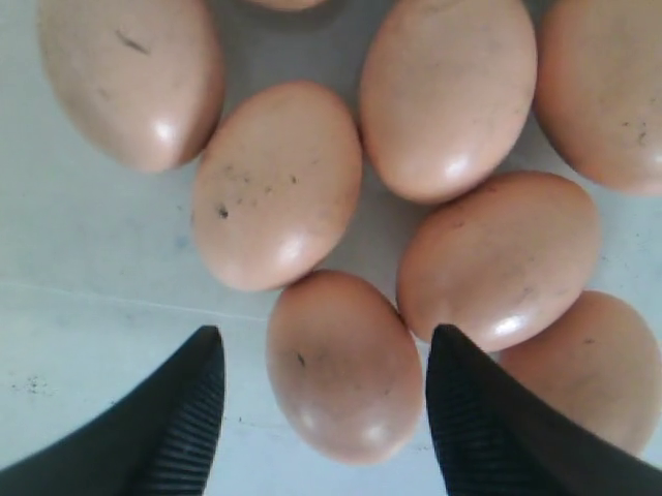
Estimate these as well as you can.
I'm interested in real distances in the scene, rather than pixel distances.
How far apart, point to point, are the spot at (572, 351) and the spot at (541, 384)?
12mm
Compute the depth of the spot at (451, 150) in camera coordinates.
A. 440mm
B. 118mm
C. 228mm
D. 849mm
B. 118mm
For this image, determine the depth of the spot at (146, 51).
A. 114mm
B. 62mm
A. 114mm
